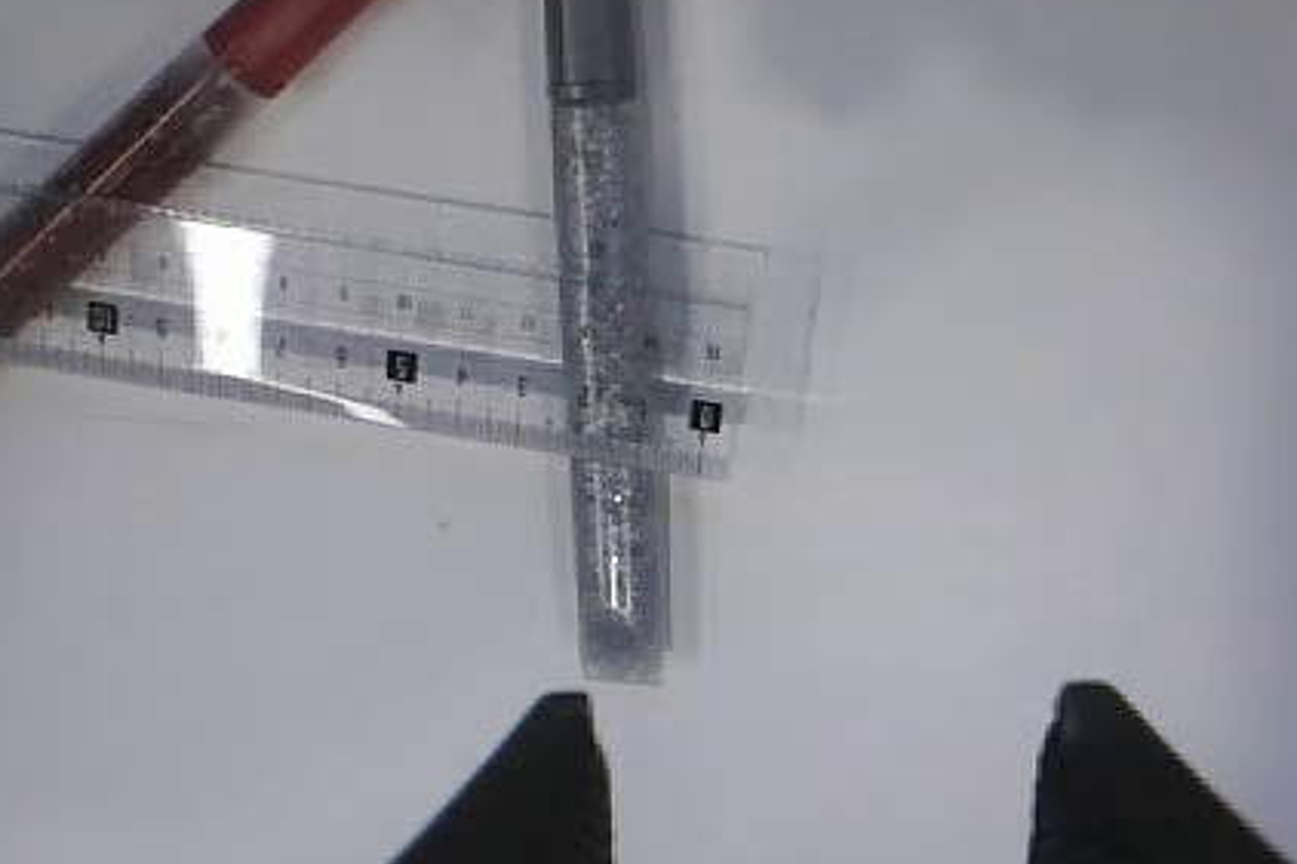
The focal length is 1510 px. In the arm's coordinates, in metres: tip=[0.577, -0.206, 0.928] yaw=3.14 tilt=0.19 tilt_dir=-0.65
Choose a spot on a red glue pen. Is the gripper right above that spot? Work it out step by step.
Red glue pen: at (145, 121)
Where the gripper would land: (921, 328)
Offset right in the picture ≈ -0.123 m
Offset up in the picture ≈ 0.032 m
Picture right, in the arm's axes = (cos(yaw), sin(yaw)) = (cos(3.14), sin(3.14)) = (-1.000, 0.002)
Picture up, in the arm's axes = (-sin(yaw), cos(yaw)) = (-0.002, -1.000)
Move = offset right × picture right + offset up × picture up = -0.123 × (-1.000, 0.002) + 0.032 × (-0.002, -1.000) = (0.123, -0.032) m
New position = tip + move = (0.577, -0.206) + (0.123, -0.032) = (0.700, -0.238) m
Distance to move = √(0.123² + (-0.032)²) = 0.127 m
Lined up (within 0.02 m)? 0.127 ≥ 0.02, so no
